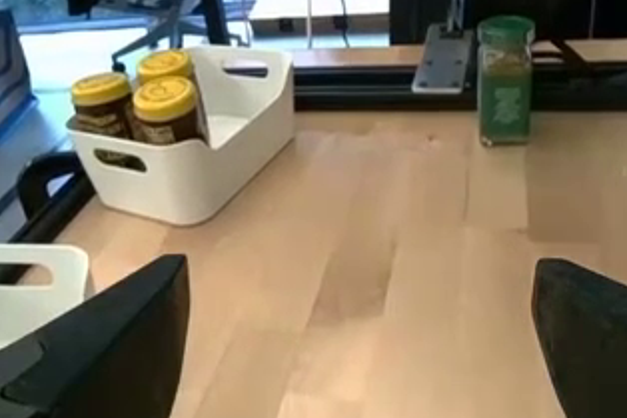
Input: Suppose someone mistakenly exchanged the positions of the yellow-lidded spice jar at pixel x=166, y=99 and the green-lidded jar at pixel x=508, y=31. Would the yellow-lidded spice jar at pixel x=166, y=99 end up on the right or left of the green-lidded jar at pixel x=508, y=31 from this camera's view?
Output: Right.
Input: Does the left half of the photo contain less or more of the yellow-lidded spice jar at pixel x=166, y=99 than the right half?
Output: More.
